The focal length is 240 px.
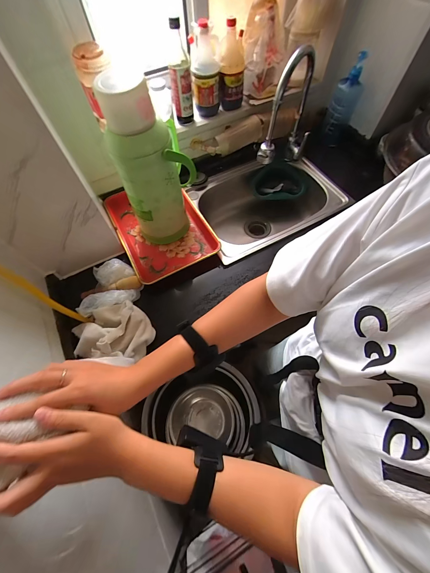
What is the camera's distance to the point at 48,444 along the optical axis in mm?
242

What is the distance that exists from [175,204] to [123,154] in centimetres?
17.2

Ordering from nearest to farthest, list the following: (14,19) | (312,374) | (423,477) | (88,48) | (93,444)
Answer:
(423,477) < (93,444) < (312,374) < (14,19) < (88,48)

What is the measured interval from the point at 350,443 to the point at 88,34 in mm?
1067

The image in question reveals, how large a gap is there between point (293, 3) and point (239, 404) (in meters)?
1.519

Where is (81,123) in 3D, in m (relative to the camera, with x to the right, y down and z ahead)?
(-0.370, -0.453, 0.675)

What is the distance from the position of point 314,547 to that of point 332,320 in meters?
0.210

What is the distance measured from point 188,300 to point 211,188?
475 millimetres

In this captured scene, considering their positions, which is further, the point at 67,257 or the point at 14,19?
the point at 67,257

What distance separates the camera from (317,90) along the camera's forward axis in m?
0.929

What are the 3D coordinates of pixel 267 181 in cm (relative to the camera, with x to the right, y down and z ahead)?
(21.1, -41.9, 97.1)

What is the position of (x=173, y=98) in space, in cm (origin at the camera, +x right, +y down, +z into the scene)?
(-12.9, -58.4, 75.4)

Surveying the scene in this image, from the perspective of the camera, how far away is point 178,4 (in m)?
0.765

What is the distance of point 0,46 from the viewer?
435mm

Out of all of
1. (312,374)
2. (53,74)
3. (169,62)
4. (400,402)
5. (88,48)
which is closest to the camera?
(400,402)

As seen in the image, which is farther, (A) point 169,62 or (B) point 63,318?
(A) point 169,62

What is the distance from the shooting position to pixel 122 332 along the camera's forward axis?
0.588m

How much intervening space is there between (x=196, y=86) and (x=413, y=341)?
0.921 meters

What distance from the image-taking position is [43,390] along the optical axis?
27.1 cm

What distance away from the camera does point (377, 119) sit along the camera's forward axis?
867 millimetres

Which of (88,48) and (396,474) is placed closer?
(396,474)

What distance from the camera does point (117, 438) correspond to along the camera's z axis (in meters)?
0.270

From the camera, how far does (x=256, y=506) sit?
0.872ft
